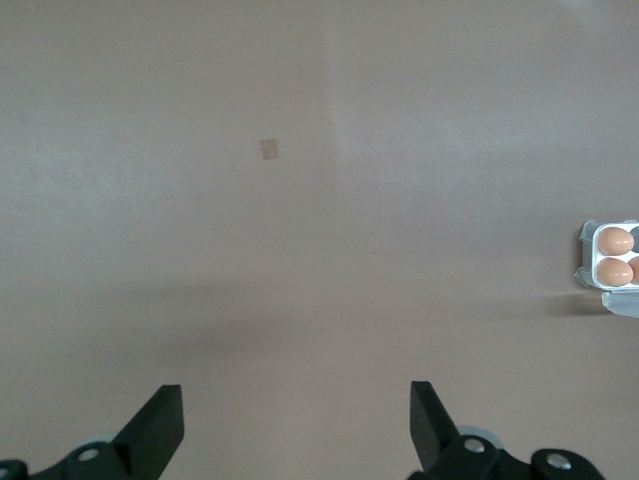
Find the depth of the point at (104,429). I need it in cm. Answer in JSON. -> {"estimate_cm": 62.2}
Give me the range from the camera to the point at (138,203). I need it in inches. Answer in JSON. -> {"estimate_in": 23.1}
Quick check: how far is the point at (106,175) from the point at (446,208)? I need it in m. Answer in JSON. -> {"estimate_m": 0.520}
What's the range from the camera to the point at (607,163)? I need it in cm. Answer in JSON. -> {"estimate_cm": 58.3}
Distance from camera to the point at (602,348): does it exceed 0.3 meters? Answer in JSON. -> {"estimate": true}
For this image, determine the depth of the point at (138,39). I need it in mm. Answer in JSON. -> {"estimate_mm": 565}
